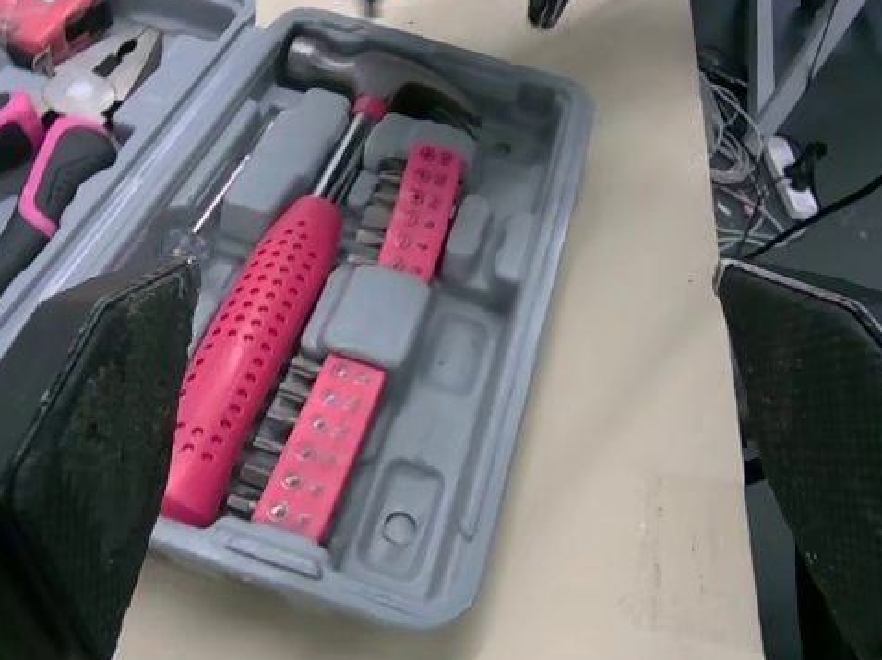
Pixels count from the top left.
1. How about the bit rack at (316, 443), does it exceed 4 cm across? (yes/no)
no
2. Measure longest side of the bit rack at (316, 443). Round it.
Roughly 4 cm.
